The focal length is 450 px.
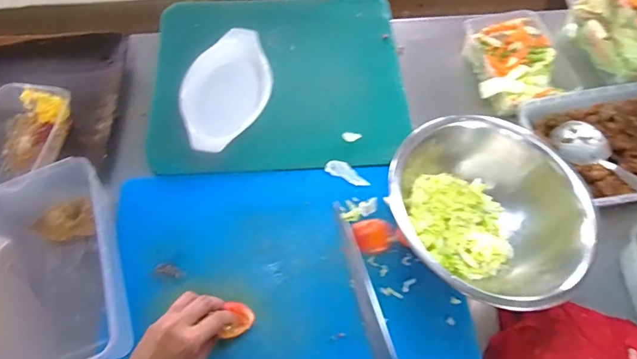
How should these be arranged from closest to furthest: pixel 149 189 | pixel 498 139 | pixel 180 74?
pixel 498 139 < pixel 149 189 < pixel 180 74

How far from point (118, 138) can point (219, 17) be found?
251 millimetres

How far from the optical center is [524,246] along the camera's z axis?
0.571 m

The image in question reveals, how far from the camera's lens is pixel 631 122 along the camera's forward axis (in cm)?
65.0

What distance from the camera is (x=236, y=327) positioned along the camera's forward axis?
51.9cm

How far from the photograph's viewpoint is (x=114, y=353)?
1.660 feet

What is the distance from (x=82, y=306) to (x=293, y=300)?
10.35 inches

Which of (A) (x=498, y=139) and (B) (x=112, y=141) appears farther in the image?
(B) (x=112, y=141)

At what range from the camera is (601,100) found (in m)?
0.658

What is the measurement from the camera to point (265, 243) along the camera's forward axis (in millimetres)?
591

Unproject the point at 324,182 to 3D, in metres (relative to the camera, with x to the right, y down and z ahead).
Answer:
(0.006, 0.004, 0.632)

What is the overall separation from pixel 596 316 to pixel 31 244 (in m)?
0.712

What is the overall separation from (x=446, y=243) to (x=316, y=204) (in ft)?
0.559

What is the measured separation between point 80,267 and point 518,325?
0.544 meters

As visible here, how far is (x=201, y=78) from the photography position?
65.8cm

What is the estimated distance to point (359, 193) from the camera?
2.065 feet

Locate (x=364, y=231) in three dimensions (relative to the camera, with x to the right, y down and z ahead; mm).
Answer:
(57, 66, 593)

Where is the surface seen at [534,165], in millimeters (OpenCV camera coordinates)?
(241, -17, 536)

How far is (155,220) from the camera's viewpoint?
22.77 inches

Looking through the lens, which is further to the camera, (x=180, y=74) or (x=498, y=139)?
(x=180, y=74)

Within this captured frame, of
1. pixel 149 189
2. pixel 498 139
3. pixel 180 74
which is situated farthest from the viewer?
pixel 180 74

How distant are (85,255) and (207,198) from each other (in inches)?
6.79

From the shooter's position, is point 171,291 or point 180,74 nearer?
point 171,291
